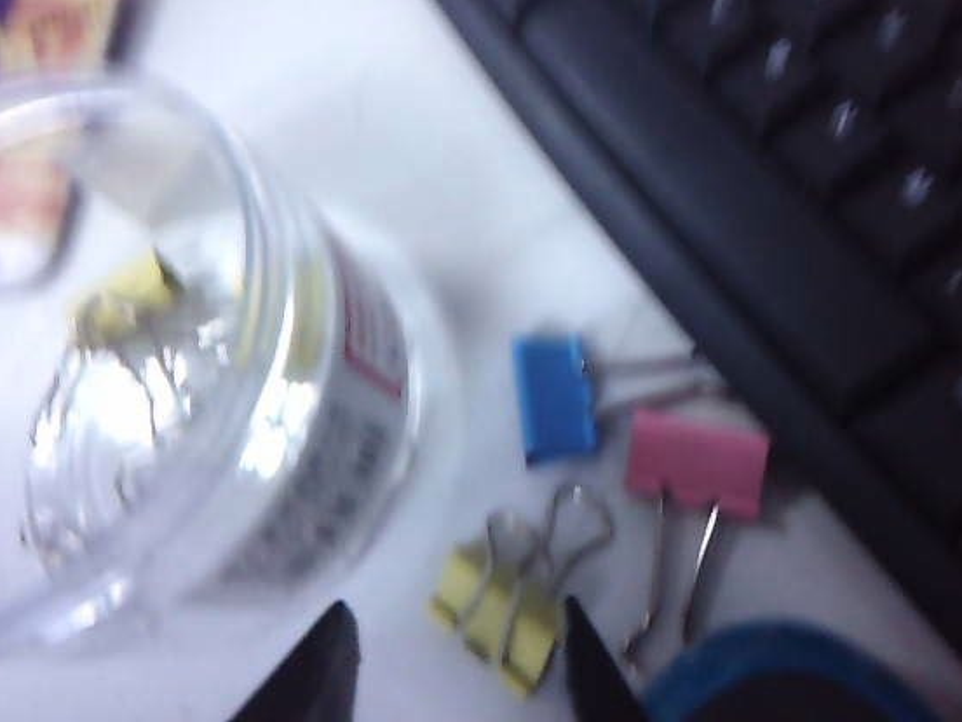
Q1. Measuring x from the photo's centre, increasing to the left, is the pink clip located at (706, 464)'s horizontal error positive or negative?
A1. negative

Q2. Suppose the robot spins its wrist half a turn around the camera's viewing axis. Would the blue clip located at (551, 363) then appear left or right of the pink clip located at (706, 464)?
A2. right

